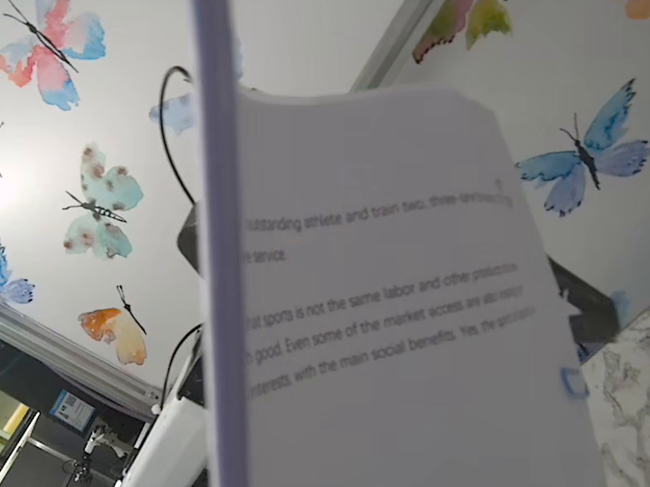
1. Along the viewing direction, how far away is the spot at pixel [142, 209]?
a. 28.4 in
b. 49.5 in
a. 28.4 in
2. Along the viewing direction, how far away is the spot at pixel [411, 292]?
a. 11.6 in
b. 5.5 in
b. 5.5 in
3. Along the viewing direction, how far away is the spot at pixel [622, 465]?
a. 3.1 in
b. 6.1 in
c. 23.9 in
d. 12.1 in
c. 23.9 in
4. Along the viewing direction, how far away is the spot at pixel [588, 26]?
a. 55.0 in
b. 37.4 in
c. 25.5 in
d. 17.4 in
c. 25.5 in
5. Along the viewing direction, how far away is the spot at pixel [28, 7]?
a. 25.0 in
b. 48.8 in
a. 25.0 in
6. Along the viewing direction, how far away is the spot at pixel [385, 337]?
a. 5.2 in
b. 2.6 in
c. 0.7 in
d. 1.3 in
a. 5.2 in
